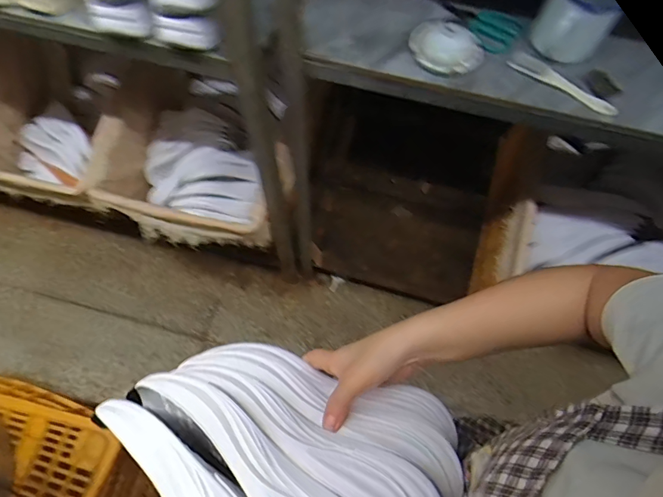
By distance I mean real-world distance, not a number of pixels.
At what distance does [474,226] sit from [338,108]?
2.061ft

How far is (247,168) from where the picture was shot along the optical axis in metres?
1.141

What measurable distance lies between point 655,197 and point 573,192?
0.579 ft

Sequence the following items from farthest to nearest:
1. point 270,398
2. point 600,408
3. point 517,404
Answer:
point 517,404, point 270,398, point 600,408

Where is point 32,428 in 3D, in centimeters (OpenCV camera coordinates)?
(-66.0, 39.8, 92.1)

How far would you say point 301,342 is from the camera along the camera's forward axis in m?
1.395

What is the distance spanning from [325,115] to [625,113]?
1.037 meters

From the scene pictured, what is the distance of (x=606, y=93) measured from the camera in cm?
62.7

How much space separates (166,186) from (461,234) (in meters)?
0.960

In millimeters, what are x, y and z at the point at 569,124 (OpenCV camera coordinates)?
(368, -192, 645)

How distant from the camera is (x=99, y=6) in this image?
2.018 feet

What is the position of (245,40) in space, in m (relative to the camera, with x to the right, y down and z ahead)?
(-0.128, -0.313, 0.626)

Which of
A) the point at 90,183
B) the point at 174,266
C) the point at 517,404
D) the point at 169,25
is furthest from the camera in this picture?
the point at 174,266

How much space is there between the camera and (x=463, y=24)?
0.661m

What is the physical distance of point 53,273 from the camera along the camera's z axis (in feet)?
4.898

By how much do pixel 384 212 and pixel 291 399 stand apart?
1.297m

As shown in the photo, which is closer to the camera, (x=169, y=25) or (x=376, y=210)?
(x=169, y=25)

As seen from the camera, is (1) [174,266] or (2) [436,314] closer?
(2) [436,314]

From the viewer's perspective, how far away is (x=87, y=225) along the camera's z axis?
5.147 ft

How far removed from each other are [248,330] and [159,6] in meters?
1.041

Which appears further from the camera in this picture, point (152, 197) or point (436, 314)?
point (152, 197)

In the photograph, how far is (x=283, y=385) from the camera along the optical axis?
16.22 inches

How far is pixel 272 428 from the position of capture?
1.194 feet
